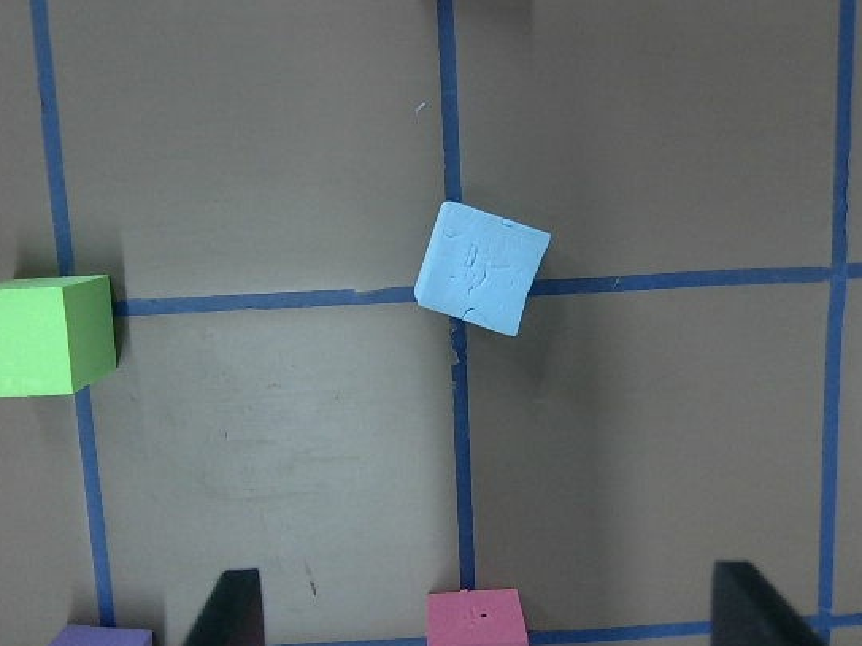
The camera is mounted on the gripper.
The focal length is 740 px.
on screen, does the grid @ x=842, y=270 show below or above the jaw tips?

above

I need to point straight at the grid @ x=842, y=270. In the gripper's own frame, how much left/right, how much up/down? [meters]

0.247 m to the right, 0.052 m up

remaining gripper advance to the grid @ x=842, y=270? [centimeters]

31.0 cm

